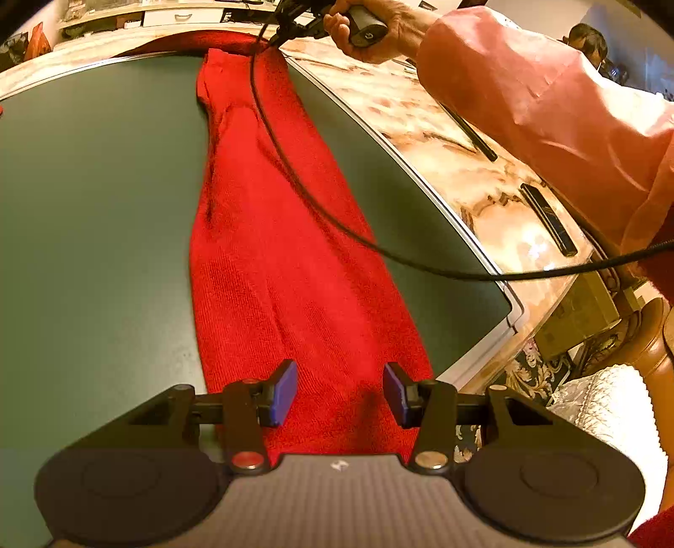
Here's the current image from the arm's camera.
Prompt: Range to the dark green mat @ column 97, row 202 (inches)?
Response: The estimated depth of the dark green mat @ column 97, row 202 from the camera is 6.7 in.

